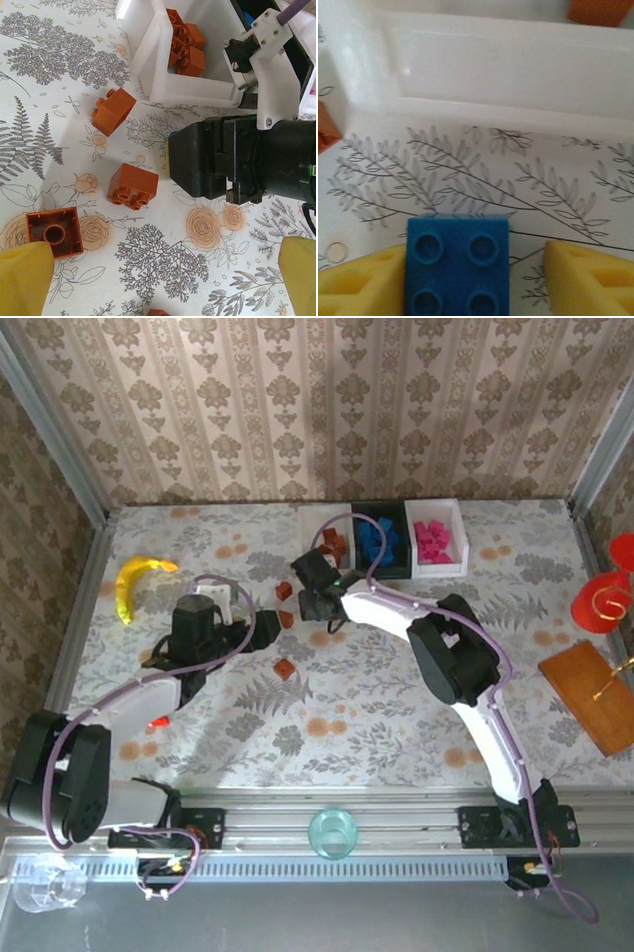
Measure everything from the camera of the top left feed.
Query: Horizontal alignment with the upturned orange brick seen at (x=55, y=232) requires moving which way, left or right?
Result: left
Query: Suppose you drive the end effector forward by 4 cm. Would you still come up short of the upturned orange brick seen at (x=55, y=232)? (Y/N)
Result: Y
